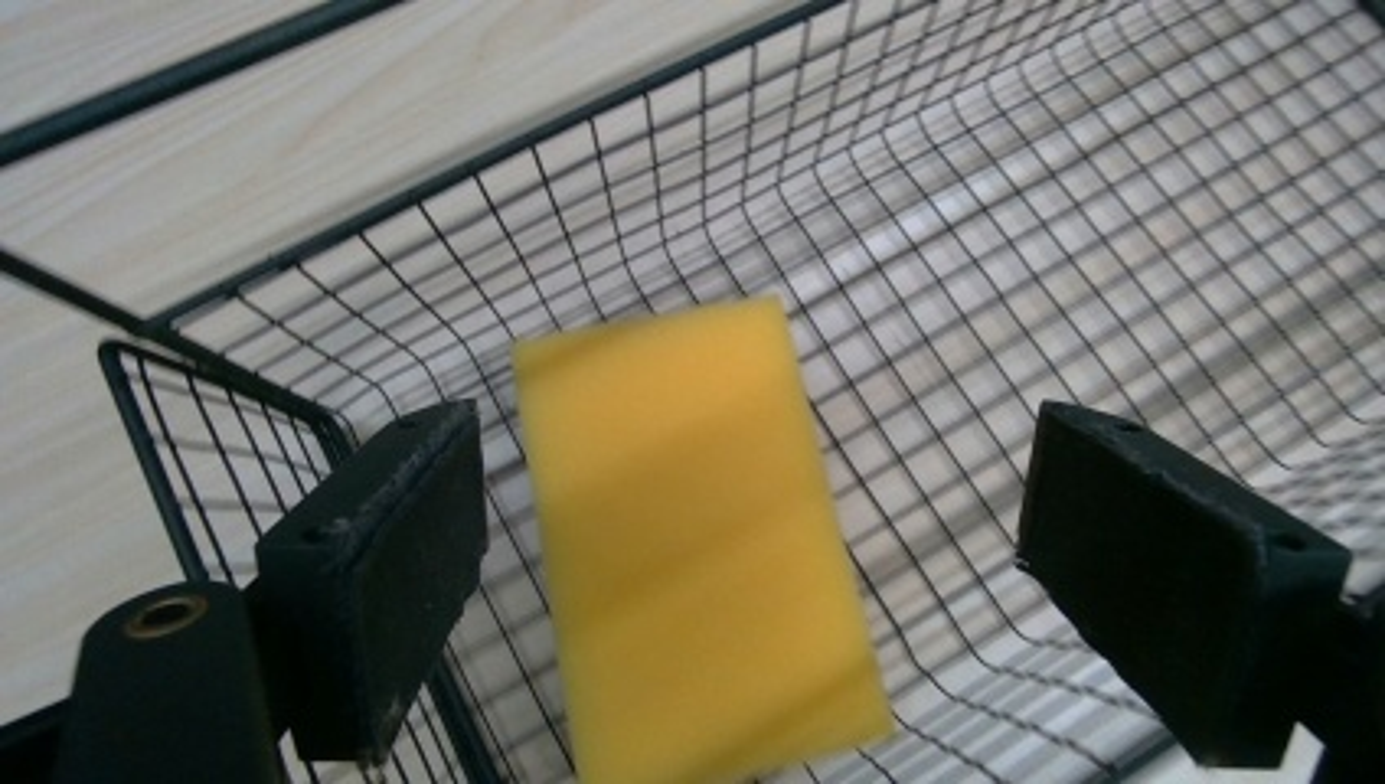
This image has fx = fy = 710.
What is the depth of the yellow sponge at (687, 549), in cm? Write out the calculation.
Actual span ≈ 6.7 cm
Opposite edges: (548, 575), (834, 522)
Apparent span = √((834 − 548)² + (575 − 522)²) = 291 px
Distance = focal length × actual span ÷ apparent span = 710 × 6.7 ÷ 291 = 16.3 cm
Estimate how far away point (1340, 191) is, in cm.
22.1
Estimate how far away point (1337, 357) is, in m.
0.207
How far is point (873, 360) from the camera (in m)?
0.209
